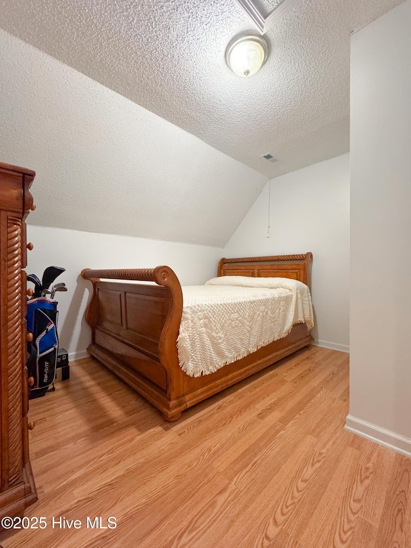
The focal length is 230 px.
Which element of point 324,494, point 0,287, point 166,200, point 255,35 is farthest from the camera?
point 166,200

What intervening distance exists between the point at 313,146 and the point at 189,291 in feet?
6.87

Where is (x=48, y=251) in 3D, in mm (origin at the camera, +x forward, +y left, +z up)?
(2186, 1508, 216)

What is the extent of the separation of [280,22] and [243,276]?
2.43 m

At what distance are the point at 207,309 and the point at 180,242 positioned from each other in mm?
1917

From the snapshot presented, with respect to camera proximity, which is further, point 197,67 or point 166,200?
point 166,200

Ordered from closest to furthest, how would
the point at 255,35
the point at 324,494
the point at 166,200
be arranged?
the point at 324,494
the point at 255,35
the point at 166,200

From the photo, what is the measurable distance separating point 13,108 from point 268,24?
67.3 inches

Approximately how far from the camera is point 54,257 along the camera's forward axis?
2221mm

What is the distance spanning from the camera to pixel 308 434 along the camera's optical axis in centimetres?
126

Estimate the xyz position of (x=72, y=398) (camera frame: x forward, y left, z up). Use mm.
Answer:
(1627, 948, -891)

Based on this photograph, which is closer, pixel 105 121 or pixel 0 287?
pixel 0 287

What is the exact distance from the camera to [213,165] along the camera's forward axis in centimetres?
266

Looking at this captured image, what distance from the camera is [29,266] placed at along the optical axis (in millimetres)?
2096

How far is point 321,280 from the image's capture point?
2.78m

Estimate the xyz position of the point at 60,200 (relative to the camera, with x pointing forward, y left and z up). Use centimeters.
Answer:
(208, 133, 68)

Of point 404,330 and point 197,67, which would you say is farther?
point 197,67

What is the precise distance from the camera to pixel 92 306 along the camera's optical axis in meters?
2.36

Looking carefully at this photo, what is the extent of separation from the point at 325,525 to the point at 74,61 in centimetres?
269

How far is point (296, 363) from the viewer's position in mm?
2223

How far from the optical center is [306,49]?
1455 mm

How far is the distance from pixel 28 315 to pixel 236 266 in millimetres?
2596

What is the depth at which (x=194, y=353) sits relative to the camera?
144 centimetres
